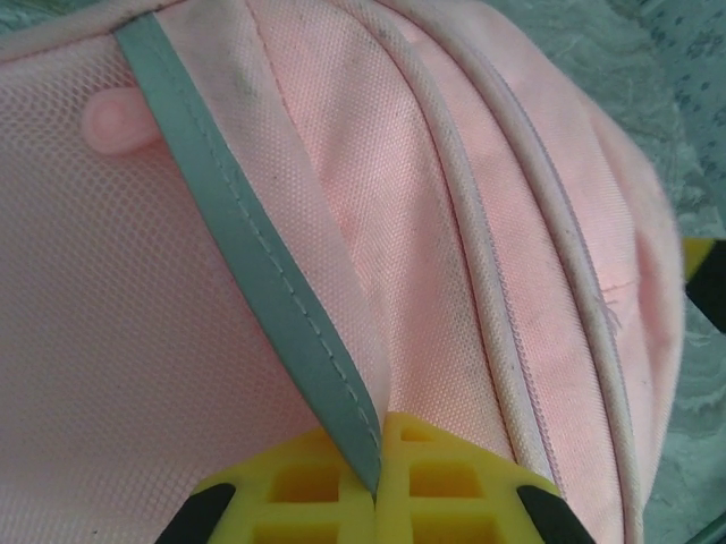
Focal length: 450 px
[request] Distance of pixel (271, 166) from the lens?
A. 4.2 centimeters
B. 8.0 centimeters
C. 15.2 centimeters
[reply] B. 8.0 centimeters
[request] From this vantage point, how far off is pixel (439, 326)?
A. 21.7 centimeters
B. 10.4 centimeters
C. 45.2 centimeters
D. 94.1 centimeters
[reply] B. 10.4 centimeters
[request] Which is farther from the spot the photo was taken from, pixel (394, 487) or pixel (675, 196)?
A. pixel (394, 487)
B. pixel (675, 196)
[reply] B. pixel (675, 196)
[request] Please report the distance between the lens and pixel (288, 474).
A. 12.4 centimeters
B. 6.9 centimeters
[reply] B. 6.9 centimeters
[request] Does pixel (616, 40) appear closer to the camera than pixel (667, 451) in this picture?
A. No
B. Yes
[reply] A. No
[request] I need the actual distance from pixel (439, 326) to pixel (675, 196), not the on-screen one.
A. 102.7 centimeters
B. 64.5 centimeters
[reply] B. 64.5 centimeters
